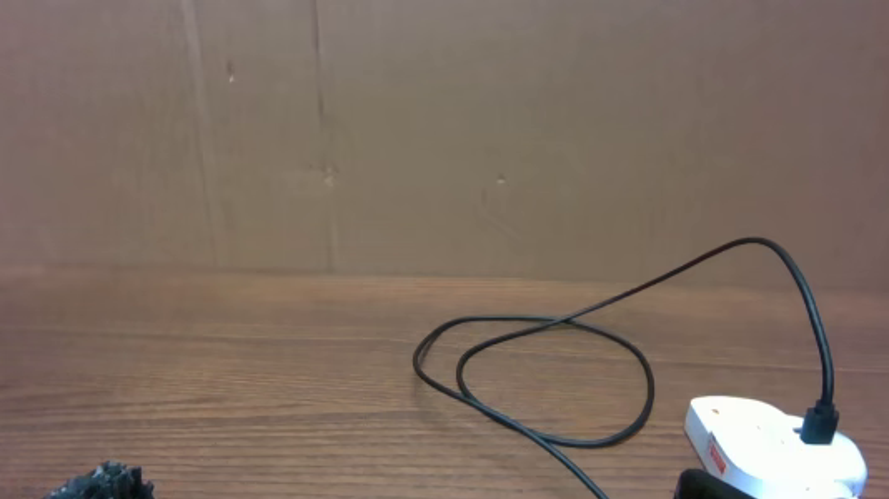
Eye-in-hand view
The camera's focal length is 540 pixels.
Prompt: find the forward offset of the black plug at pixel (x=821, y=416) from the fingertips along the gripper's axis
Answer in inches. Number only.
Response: 6.2

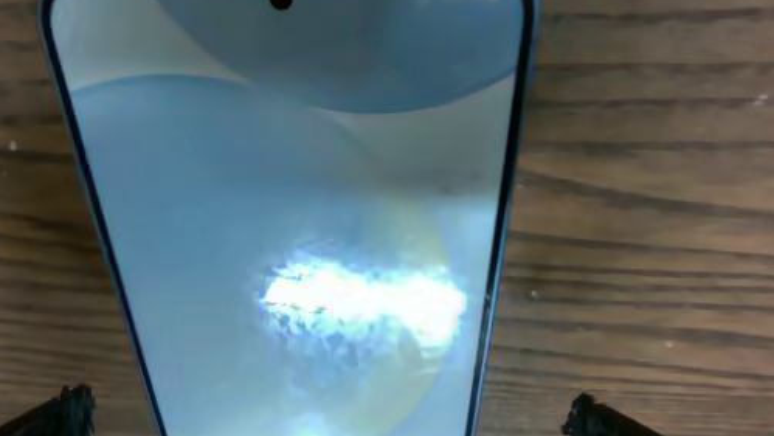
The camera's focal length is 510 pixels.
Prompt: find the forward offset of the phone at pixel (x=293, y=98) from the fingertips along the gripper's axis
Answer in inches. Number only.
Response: 0.5

